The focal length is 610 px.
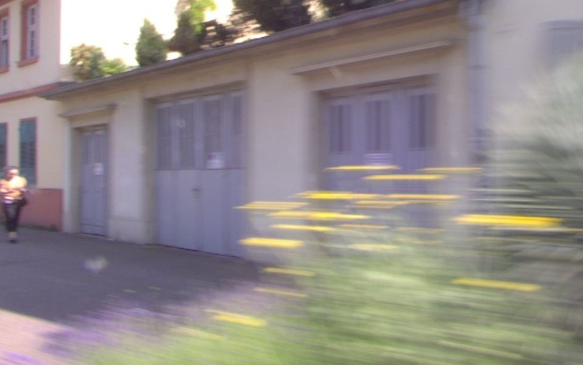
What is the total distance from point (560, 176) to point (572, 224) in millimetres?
408

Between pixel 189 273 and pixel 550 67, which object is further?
pixel 189 273

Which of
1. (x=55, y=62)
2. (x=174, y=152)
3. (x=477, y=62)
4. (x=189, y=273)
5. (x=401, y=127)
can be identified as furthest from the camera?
(x=55, y=62)

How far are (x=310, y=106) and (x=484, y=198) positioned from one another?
3.58m

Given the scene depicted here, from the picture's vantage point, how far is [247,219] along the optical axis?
11.3 meters

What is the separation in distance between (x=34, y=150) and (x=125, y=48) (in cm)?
402

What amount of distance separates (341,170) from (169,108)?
580 centimetres

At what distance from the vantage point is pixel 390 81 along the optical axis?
8.65 meters

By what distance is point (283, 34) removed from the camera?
448 inches

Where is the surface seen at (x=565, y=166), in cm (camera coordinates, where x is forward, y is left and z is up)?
(248, -118, 6)

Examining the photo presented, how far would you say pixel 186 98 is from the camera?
13.5 metres

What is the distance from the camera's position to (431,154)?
8.17 meters

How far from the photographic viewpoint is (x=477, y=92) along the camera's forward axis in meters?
7.29

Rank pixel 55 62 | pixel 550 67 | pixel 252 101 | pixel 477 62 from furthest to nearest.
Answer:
pixel 55 62, pixel 252 101, pixel 477 62, pixel 550 67

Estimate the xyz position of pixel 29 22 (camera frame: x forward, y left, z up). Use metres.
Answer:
(20.73, 7.97, 4.79)

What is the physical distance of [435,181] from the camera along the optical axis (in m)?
8.04

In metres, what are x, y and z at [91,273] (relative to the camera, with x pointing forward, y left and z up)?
(10.19, 3.02, -1.36)

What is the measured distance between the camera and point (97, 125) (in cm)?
1722

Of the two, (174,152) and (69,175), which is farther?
(69,175)

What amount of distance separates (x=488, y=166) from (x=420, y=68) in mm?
1663

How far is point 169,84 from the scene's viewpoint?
13.6 m

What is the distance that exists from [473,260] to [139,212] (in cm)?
922

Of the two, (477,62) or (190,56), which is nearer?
(477,62)
